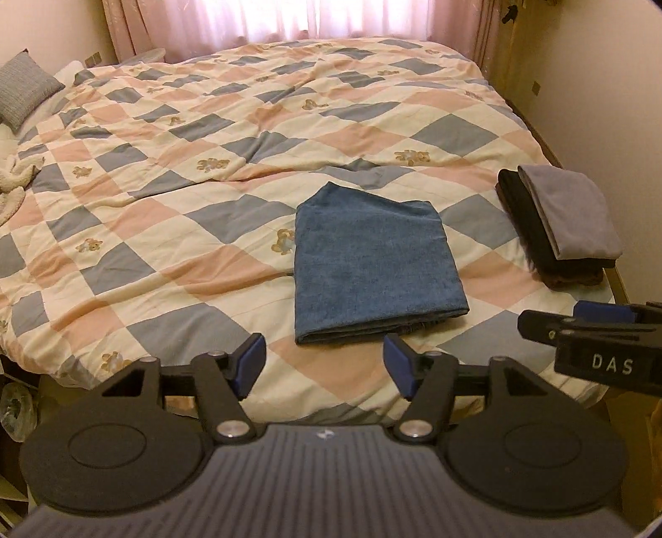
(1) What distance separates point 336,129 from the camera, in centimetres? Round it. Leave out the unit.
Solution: 73
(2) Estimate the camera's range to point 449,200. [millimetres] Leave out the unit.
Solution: 581
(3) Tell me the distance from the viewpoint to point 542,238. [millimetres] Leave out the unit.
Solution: 464
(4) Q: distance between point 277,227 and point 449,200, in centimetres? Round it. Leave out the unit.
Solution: 34
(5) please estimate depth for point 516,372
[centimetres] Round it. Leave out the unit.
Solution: 8
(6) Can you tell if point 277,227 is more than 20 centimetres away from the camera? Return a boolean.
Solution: true
